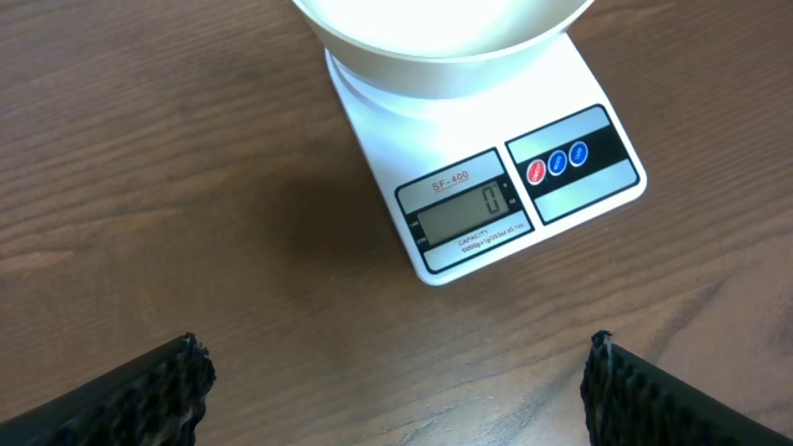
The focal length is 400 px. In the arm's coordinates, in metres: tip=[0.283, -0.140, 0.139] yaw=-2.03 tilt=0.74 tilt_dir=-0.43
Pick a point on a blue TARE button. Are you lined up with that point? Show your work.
Blue TARE button: pixel (579, 150)
Spot straight below the gripper: (403, 350)
Offset right in the picture ≈ 0.106 m
Offset up in the picture ≈ 0.116 m
Picture right, in the arm's axes = (cos(yaw), sin(yaw)) = (cos(-2.03), sin(-2.03)) = (-0.443, -0.896)
Picture up, in the arm's axes = (-sin(yaw), cos(yaw)) = (0.896, -0.443)
Move = offset right · picture right + offset up · picture up = 0.106 · (-0.443, -0.896) + 0.116 · (0.896, -0.443) = (0.057, -0.146) m
Goal = tip + move = (0.283, -0.140) + (0.057, -0.146) = (0.340, -0.286) m
Distance to move = √(0.057² + (-0.146)²) = 0.157 m
Lined up (within 0.02 m)? 0.157 ≥ 0.02, so no
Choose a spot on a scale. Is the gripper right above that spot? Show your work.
Scale: pixel (502, 162)
Spot straight below the gripper: (403, 350)
Offset right in the picture ≈ 0.058 m
Offset up in the picture ≈ 0.108 m
Picture right, in the arm's axes = (cos(yaw), sin(yaw)) = (cos(-2.03), sin(-2.03)) = (-0.443, -0.896)
Picture up, in the arm's axes = (-sin(yaw), cos(yaw)) = (0.896, -0.443)
Move = offset right · picture right + offset up · picture up = 0.058 · (-0.443, -0.896) + 0.108 · (0.896, -0.443) = (0.071, -0.100) m
Goal = tip + move = (0.283, -0.140) + (0.071, -0.100) = (0.354, -0.240) m
Distance to move = √(0.071² + (-0.100)²) = 0.123 m
Lined up (within 0.02 m)? 0.123 ≥ 0.02, so no
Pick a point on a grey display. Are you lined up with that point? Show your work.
Grey display: pixel (480, 205)
Spot straight below the gripper: (403, 350)
Offset right in the picture ≈ 0.044 m
Offset up in the picture ≈ 0.082 m
Picture right, in the arm's axes = (cos(yaw), sin(yaw)) = (cos(-2.03), sin(-2.03)) = (-0.443, -0.896)
Picture up, in the arm's axes = (-sin(yaw), cos(yaw)) = (0.896, -0.443)
Move = offset right · picture right + offset up · picture up = 0.044 · (-0.443, -0.896) + 0.082 · (0.896, -0.443) = (0.054, -0.076) m
Goal = tip + move = (0.283, -0.140) + (0.054, -0.076) = (0.337, -0.216) m
Distance to move = √(0.054² + (-0.076)²) = 0.093 m
Lined up (within 0.02 m)? 0.093 ≥ 0.02, so no
